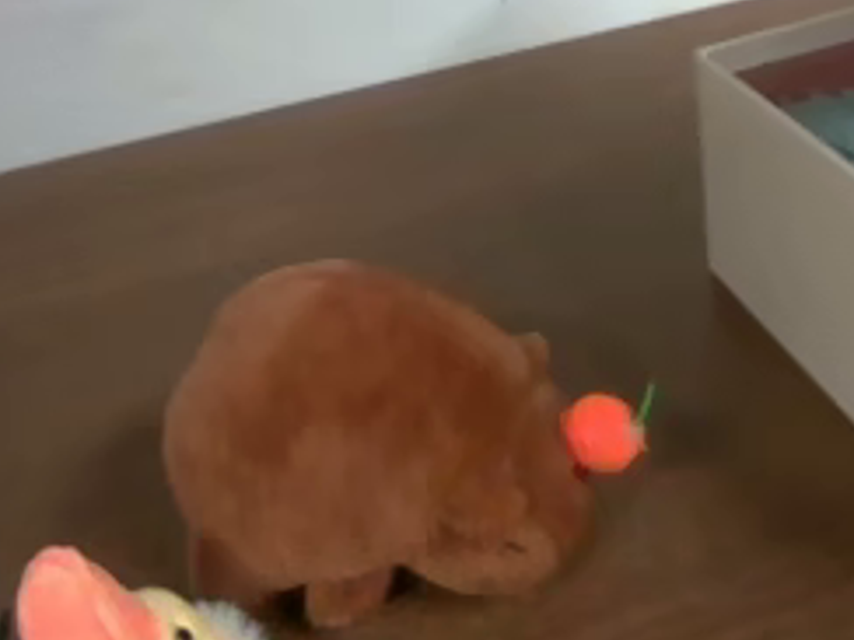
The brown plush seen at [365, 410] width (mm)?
About 103 millimetres across.
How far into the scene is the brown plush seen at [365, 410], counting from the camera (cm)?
28.3 centimetres, roughly.
